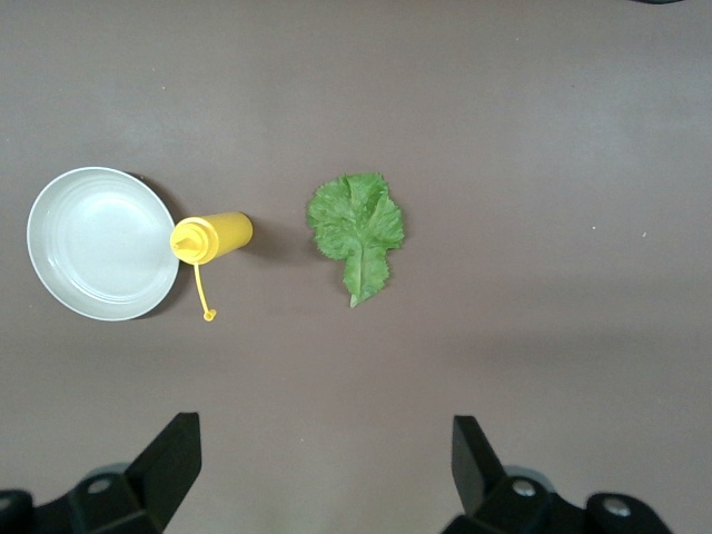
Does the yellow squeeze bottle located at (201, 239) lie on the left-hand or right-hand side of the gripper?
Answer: That's left.
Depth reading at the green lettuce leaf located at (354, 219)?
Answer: That's 0.539 m.
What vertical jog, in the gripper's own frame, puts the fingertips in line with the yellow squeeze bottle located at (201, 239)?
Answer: The gripper's vertical error to the yellow squeeze bottle located at (201, 239), expressed in its own frame, is 0.058 m up.
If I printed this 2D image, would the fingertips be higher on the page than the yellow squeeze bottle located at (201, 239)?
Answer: No.
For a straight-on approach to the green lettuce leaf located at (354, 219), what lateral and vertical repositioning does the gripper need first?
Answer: Approximately 0.009 m to the right and 0.077 m up.
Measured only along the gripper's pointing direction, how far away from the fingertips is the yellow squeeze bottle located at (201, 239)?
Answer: Approx. 0.261 m.
